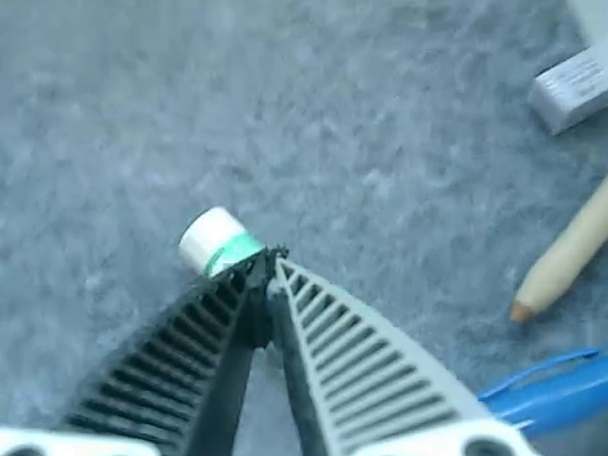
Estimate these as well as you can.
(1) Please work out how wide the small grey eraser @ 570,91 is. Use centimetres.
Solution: 2.6 centimetres
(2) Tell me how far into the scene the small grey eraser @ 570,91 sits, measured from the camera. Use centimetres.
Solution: 20.0 centimetres
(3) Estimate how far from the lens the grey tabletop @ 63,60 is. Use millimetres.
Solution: 231 millimetres
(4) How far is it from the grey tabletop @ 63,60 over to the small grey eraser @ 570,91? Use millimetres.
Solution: 184 millimetres
